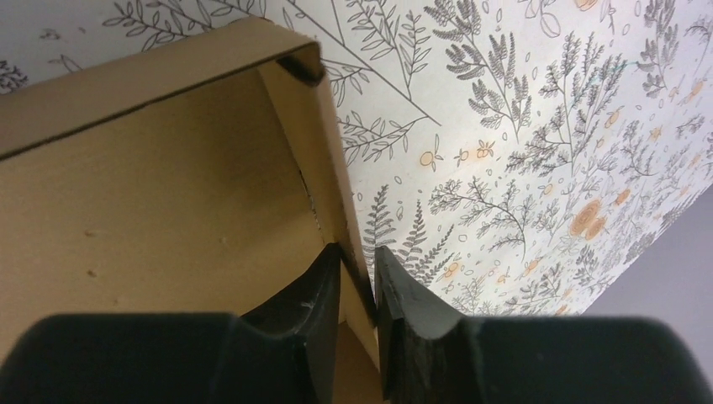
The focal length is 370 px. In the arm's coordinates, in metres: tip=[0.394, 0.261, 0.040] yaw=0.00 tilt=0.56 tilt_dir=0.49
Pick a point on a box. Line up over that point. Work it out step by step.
Box: pixel (176, 205)
Where the gripper would land: (326, 211)
Error right in the picture ≈ -0.059 m
Error up in the picture ≈ 0.026 m
Picture right, in the arm's axes = (cos(yaw), sin(yaw)) = (cos(0.00), sin(0.00)) = (1.000, 0.000)
Picture up, in the arm's axes = (-sin(yaw), cos(yaw)) = (0.000, 1.000)
Move = error right × picture right + error up × picture up = -0.059 × (1.000, 0.000) + 0.026 × (0.000, 1.000) = (-0.059, 0.026) m
New position = tip + move = (0.394, 0.261) + (-0.059, 0.026) = (0.335, 0.287) m
Length of the move = √((-0.059)² + 0.026²) = 0.064 m
Lined up before the move (within 0.02 m)? 0.064 ≥ 0.02, so no
